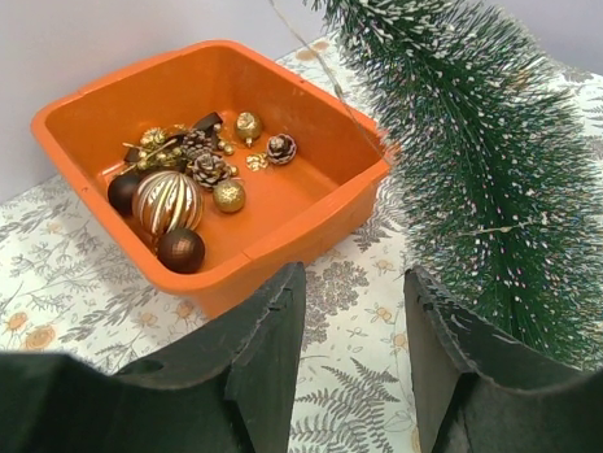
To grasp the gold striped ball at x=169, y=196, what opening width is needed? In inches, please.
Approximately 2.9 inches
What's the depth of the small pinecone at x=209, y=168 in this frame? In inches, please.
Approximately 24.1 inches
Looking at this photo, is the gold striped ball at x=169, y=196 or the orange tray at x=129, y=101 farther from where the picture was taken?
The orange tray
